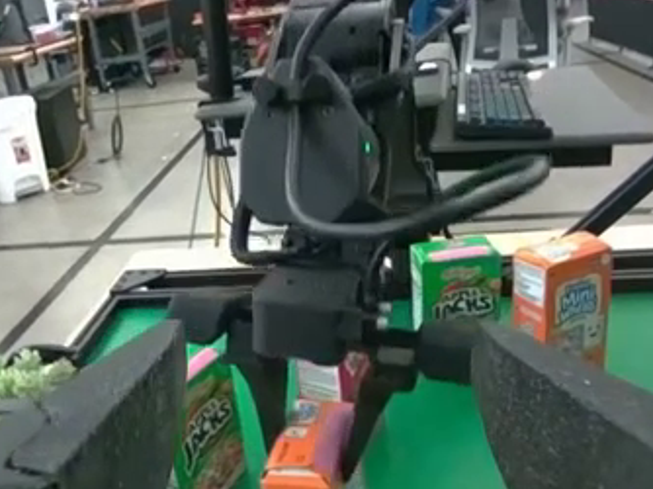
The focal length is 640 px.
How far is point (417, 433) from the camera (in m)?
0.535
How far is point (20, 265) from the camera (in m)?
3.104
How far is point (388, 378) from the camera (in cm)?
34.6
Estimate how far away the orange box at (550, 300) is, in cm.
54.7
